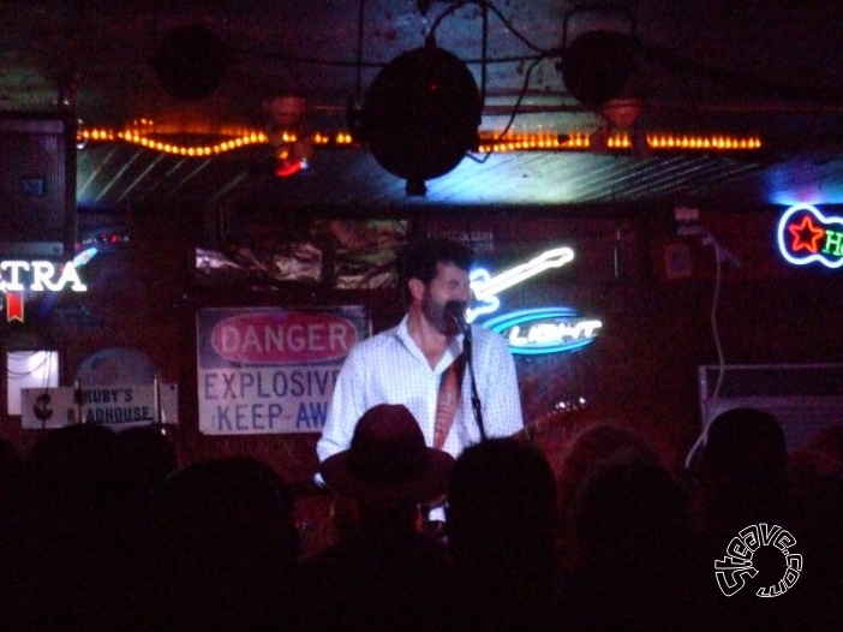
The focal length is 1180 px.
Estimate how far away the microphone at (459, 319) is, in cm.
509.6
